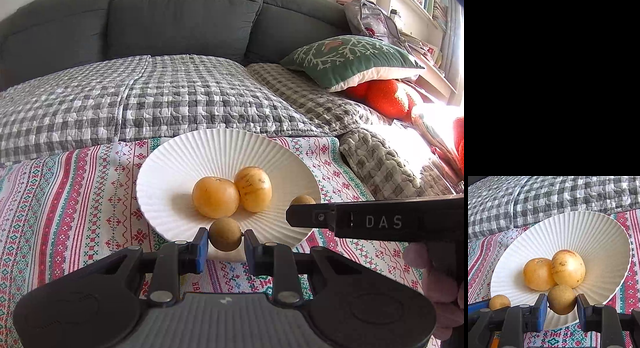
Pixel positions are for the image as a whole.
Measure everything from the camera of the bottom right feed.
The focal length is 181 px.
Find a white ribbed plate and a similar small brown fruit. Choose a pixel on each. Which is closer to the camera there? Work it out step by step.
White ribbed plate: at (587, 232), depth ~ 28.2 cm
Similar small brown fruit: at (562, 299), depth ~ 13.6 cm
Compare the depths: 13.6 < 28.2
Closer: similar small brown fruit
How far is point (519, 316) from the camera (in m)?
0.08
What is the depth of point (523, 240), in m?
0.32
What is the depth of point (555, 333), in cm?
21.3
